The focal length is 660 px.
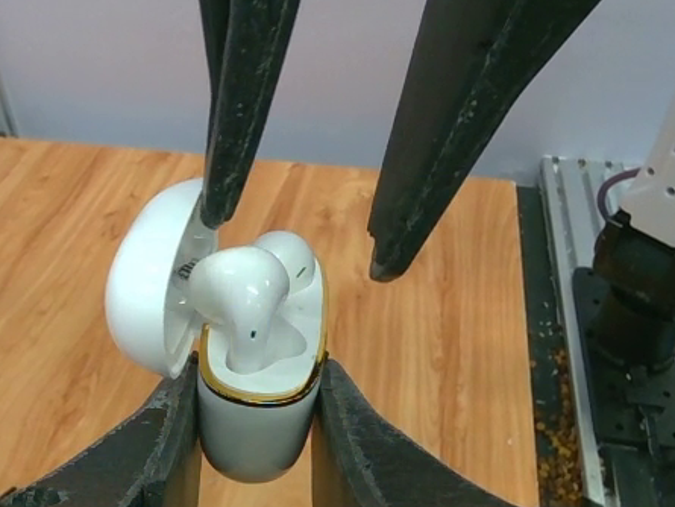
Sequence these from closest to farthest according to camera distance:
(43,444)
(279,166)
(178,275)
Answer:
(178,275) < (43,444) < (279,166)

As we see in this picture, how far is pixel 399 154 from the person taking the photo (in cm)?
12.9

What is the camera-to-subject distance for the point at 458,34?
0.12m

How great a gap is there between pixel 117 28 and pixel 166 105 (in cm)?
11.0

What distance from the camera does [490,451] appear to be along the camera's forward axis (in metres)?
0.50

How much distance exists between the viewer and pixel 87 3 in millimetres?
781

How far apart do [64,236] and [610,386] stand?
0.55m

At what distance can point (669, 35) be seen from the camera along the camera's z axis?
727 millimetres

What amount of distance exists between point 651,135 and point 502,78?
0.77 meters

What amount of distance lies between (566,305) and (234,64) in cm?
57.0

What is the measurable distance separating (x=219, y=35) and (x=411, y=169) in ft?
0.16

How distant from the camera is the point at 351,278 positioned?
64.8 centimetres

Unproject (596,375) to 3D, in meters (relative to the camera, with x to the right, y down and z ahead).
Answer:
(0.209, 0.100, 0.551)

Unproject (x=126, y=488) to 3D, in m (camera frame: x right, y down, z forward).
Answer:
(-0.025, 0.028, 0.075)

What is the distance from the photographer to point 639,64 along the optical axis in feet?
2.45

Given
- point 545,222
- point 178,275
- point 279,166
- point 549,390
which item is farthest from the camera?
point 279,166

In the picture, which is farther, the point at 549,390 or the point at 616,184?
the point at 616,184

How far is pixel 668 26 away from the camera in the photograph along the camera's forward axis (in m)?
0.72

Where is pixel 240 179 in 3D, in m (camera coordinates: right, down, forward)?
(-0.017, -0.013, 0.116)

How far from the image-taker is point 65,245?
2.214 feet

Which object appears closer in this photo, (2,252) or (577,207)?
(2,252)

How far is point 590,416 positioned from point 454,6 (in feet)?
1.54
